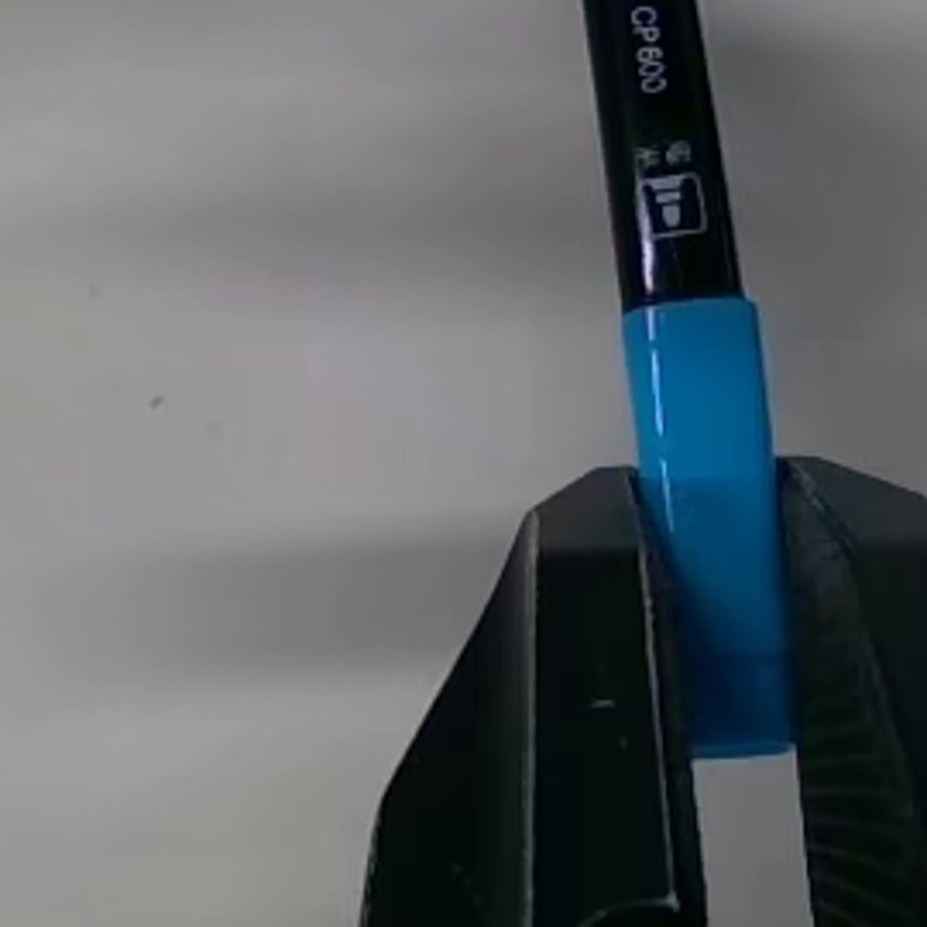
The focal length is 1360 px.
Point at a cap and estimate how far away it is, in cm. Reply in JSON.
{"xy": [691, 499], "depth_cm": 9.5}
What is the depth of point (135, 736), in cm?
14.0
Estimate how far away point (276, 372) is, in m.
0.157
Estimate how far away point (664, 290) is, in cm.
9.9
